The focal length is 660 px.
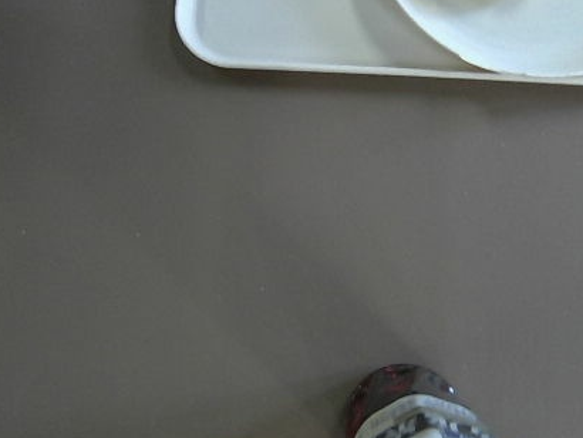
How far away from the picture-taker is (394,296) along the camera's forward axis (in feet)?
1.23

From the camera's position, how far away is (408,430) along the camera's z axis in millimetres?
239

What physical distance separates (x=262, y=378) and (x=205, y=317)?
47 millimetres

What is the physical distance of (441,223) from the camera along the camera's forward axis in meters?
0.38

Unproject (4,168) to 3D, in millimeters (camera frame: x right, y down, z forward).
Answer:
(-175, -31, 404)

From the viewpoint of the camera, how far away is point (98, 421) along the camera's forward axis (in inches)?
15.12

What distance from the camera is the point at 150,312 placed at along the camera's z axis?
1.272 ft

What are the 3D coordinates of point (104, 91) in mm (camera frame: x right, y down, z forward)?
(-115, -79, 403)

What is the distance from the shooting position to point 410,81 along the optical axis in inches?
15.26

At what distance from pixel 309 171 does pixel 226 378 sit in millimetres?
128

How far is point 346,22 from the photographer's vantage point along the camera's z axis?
1.290 ft

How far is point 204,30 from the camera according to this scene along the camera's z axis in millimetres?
400

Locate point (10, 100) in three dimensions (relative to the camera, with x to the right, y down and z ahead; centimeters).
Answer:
(-17.5, -7.4, 40.8)

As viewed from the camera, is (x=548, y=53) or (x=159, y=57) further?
(x=159, y=57)

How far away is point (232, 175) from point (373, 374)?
0.14 metres

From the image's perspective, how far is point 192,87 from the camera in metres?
0.40

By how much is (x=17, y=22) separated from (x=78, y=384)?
22.7 cm

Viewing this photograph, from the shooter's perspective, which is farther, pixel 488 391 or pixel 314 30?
pixel 314 30

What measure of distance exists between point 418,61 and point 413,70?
0.49 inches

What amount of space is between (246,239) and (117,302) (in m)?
0.08
